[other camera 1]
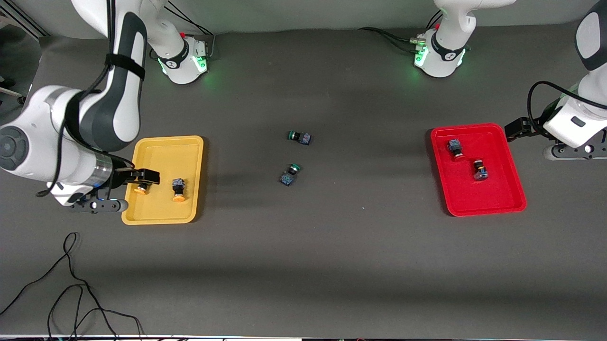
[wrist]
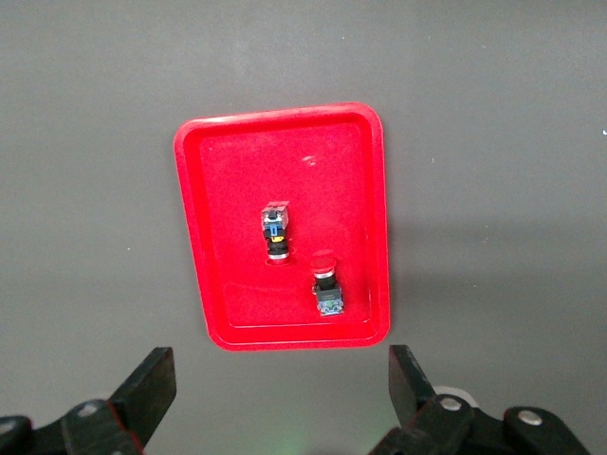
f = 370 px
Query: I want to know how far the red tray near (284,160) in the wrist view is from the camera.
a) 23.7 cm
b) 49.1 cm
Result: b) 49.1 cm
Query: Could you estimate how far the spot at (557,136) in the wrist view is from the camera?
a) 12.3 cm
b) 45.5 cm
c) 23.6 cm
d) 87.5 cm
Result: b) 45.5 cm
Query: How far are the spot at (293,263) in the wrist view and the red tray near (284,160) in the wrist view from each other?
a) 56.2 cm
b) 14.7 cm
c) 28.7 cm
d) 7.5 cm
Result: b) 14.7 cm
